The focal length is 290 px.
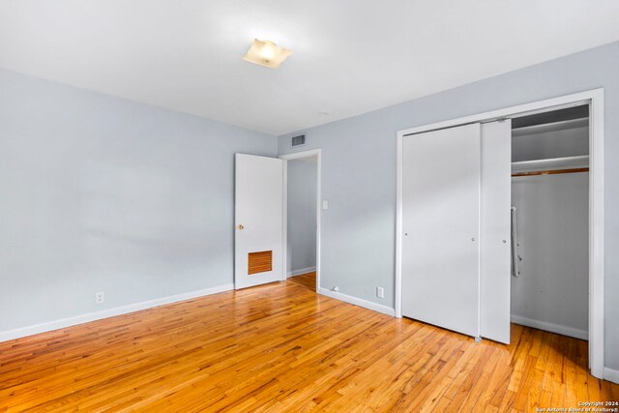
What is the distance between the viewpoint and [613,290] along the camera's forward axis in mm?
2127

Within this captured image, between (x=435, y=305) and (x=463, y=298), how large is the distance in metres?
0.30

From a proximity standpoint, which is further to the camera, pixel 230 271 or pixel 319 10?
pixel 230 271

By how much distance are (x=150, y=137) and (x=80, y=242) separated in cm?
141

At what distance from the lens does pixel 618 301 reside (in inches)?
83.0

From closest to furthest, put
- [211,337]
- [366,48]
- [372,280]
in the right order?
[366,48] < [211,337] < [372,280]

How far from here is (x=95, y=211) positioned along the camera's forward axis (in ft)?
10.3

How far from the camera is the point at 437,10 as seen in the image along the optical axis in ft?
5.97

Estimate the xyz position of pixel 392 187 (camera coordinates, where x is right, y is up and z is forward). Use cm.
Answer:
(98, 23, 342)

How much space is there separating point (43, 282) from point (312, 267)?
3903mm

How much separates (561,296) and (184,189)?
4484 mm

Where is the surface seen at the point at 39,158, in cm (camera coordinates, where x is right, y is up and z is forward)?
(-268, 48, 284)

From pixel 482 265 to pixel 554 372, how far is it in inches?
36.9

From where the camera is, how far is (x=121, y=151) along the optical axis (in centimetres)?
334

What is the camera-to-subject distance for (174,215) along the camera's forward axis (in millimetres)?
3760

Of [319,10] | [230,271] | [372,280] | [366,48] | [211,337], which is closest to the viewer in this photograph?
[319,10]

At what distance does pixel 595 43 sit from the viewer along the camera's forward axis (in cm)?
216

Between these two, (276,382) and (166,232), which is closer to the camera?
(276,382)

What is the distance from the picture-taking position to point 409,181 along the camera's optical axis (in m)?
3.25

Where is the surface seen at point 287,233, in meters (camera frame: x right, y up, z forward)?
(-0.39, -0.48, 5.10)

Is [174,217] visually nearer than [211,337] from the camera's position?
No

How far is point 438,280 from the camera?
9.95ft

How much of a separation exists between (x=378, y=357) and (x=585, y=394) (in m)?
1.38
